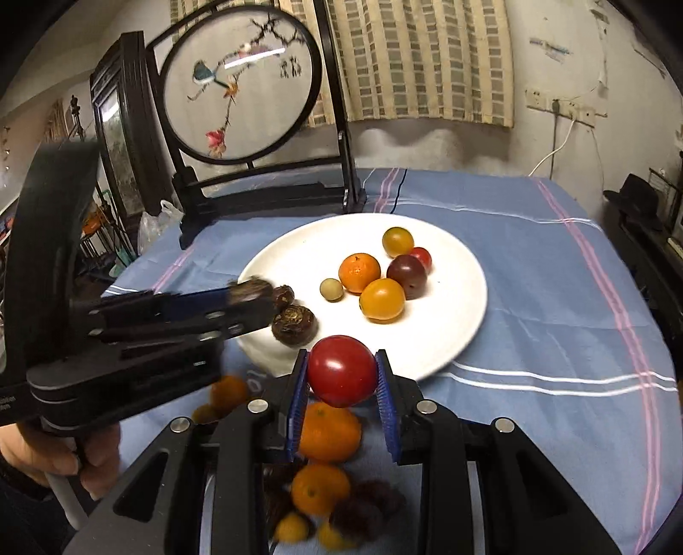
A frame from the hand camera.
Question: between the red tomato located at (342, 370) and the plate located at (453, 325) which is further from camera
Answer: the plate

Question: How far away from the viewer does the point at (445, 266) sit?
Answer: 10.9 in

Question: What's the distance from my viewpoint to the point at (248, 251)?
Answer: 15.3 in

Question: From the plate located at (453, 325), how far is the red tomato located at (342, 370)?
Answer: 5.9 in

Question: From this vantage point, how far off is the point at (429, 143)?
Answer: 34.2 in

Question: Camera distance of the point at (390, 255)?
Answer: 12.0 in

